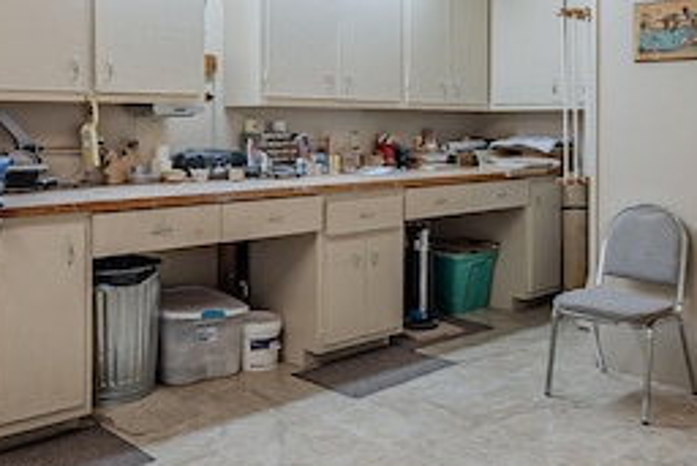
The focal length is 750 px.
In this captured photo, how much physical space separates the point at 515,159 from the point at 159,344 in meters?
2.91

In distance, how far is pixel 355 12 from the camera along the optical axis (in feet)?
15.0

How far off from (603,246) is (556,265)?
1388mm

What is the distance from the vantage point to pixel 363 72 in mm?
4685

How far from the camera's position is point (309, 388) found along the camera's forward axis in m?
3.72

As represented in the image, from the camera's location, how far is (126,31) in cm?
347

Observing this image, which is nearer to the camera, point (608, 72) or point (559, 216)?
point (608, 72)

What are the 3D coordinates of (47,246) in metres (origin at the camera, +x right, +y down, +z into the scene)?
(-1.20, 0.04, 2.93)

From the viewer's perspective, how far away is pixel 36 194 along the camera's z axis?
10.6 ft

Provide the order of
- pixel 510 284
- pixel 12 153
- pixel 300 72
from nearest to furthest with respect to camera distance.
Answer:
1. pixel 12 153
2. pixel 300 72
3. pixel 510 284

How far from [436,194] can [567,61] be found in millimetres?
1286

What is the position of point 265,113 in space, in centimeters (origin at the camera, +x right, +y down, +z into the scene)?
(-53, -77, 466)

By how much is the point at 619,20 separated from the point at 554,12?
1.38 metres

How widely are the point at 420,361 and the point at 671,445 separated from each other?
129 cm

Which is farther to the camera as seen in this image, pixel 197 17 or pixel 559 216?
pixel 559 216

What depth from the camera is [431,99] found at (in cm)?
514

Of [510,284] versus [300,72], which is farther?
[510,284]

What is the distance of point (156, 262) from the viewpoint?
11.8 feet

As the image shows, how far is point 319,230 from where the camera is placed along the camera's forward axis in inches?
153

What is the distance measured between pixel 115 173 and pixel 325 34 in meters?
1.53

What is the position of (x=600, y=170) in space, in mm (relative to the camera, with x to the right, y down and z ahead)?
(1274, -347, 3952)

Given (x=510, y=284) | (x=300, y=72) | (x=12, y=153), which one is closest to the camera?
(x=12, y=153)

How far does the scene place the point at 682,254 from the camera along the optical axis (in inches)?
143
